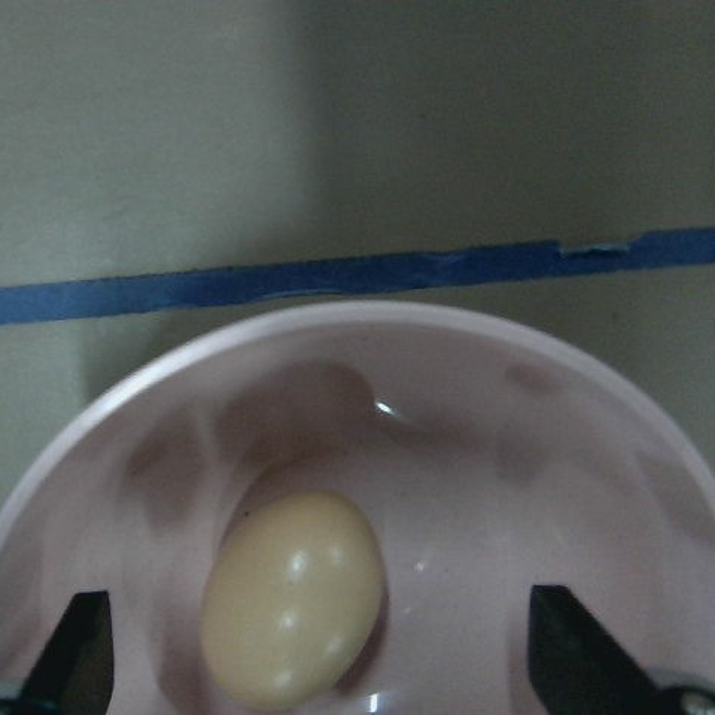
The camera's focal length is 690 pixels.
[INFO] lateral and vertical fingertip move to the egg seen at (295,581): left 4 millimeters and up 6 millimeters
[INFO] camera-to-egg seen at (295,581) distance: 161 millimeters
